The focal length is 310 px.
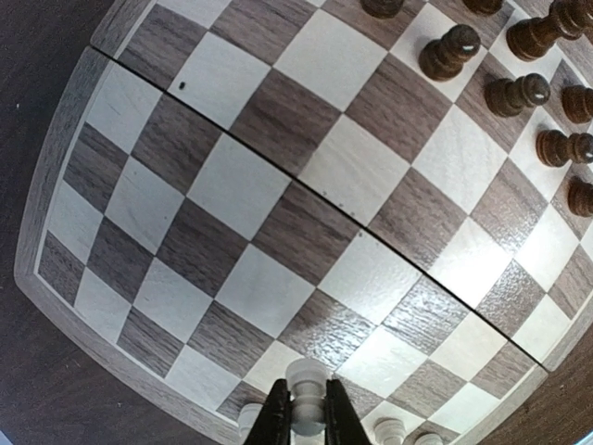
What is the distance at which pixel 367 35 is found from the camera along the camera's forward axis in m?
0.10

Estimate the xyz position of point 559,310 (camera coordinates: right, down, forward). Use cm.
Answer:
(12.6, 3.9, 11.6)

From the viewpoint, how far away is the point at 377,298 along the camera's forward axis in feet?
0.39

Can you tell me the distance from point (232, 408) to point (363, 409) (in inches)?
2.56

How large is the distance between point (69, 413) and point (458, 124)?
33.9cm

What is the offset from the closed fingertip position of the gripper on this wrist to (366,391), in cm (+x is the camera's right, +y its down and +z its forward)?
(2.7, 2.1, 3.7)

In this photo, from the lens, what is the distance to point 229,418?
0.456ft

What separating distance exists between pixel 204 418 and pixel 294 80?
6.52 inches

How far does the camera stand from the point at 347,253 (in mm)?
115

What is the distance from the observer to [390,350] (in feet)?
0.41

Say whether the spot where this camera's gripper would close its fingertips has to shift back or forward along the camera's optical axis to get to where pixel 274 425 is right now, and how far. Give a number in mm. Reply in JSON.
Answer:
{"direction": "back", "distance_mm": 27}

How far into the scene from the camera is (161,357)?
132mm

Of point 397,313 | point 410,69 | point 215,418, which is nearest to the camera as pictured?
point 410,69

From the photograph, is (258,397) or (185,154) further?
(258,397)

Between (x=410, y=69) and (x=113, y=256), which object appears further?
(x=113, y=256)

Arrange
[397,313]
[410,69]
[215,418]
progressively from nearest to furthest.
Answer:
[410,69], [397,313], [215,418]

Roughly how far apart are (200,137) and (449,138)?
92 mm

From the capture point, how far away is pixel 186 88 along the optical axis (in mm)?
104

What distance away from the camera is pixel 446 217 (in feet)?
0.36

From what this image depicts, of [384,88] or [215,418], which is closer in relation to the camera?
[384,88]

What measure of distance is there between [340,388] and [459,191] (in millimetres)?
81

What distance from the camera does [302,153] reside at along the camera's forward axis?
0.353 feet

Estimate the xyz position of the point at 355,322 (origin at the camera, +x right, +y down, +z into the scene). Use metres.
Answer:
(0.020, 0.036, 0.121)

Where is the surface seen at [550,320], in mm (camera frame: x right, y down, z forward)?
(122, 44, 118)

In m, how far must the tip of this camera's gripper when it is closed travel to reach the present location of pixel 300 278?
0.04

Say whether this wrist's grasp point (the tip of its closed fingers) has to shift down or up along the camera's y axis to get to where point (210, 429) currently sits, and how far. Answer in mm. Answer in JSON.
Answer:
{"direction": "down", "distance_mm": 55}
